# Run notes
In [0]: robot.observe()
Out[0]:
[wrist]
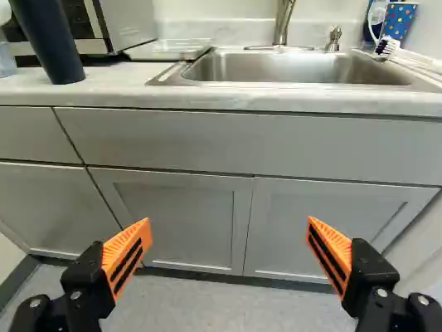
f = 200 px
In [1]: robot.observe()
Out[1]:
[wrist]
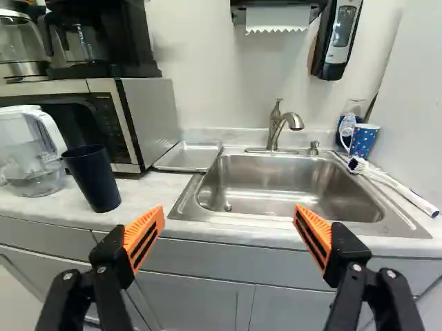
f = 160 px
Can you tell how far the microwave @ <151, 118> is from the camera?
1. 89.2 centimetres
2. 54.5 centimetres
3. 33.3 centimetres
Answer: 2
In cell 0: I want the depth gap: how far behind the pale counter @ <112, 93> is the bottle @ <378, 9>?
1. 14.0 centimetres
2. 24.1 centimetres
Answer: 2
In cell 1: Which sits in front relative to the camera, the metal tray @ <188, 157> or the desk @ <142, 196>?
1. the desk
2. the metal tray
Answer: 1
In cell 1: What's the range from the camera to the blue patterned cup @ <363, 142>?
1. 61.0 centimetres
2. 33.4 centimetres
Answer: 1
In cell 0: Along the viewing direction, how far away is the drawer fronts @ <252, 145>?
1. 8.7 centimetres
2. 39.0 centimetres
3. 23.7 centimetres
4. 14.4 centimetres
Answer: 2
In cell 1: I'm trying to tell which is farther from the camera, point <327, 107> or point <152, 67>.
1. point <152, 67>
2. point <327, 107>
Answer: 2
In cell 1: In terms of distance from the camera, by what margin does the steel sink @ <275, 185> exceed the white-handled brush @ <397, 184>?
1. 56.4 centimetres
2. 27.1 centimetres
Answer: 2
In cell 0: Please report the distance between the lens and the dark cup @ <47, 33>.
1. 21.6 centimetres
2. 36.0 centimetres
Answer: 2
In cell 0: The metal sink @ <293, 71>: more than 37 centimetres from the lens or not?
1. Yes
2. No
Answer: 1
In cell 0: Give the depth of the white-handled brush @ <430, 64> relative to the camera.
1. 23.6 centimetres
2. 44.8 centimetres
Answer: 2
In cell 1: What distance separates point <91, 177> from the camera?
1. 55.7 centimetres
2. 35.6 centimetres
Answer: 2
